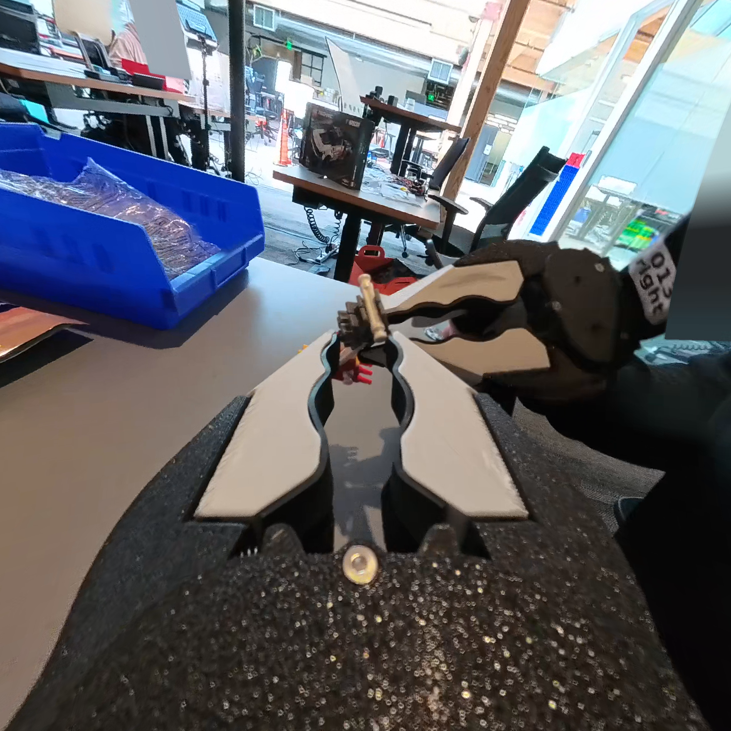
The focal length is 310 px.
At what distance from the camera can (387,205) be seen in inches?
52.87

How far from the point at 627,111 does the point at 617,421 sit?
13.433 ft

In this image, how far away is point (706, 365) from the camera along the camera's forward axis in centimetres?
28.1

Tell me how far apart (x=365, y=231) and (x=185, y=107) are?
1766 mm

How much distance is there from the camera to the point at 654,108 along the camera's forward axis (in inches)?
110.85

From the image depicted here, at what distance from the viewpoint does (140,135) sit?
7.667 ft

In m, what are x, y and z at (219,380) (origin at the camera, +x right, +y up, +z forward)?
(-0.127, -0.014, 0.267)

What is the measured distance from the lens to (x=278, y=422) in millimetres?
84

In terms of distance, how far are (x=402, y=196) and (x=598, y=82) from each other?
3817mm

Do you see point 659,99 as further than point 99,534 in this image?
Yes

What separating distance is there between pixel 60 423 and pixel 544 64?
279.58 inches

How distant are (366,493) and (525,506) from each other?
0.17 metres

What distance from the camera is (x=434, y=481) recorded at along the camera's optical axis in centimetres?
6.9

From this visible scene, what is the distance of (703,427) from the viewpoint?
0.26 metres

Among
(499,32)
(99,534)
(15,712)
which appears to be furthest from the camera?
(499,32)

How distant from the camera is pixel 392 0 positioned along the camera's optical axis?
4403 millimetres

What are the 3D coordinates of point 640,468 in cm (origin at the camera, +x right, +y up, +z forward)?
(126.9, -47.9, 143.4)

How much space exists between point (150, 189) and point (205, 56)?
2.79m

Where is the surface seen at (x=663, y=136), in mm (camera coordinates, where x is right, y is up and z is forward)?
(2683, 2060, 2810)

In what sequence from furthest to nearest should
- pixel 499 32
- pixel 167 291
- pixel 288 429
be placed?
pixel 499 32, pixel 167 291, pixel 288 429

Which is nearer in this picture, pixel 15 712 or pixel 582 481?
pixel 15 712

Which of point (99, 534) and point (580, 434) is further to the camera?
point (580, 434)

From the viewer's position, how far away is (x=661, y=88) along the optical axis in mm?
2765
